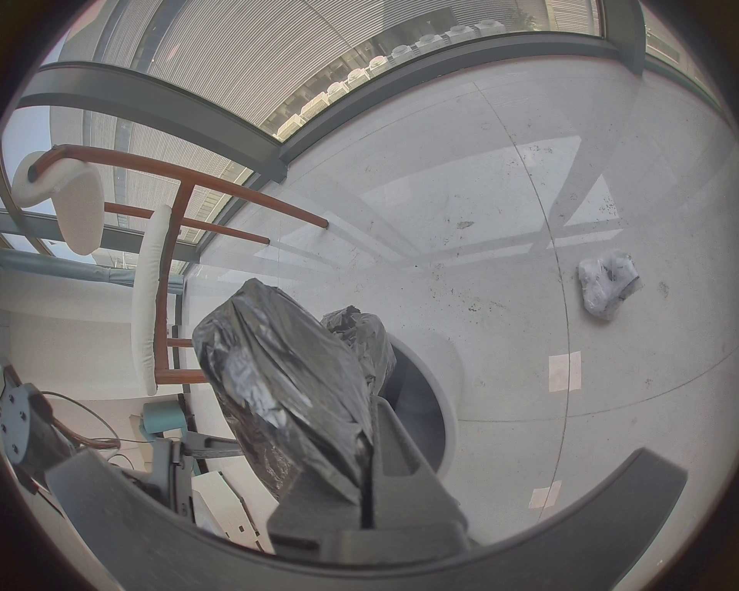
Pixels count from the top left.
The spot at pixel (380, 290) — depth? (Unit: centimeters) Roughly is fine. 47 centimeters
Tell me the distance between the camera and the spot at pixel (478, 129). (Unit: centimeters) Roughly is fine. 35 centimeters
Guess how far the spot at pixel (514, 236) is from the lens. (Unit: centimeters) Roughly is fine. 32 centimeters
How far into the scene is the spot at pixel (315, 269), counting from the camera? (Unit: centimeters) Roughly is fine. 59 centimeters
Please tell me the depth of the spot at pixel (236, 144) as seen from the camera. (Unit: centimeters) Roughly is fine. 55 centimeters
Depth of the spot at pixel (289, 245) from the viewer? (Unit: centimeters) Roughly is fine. 68 centimeters
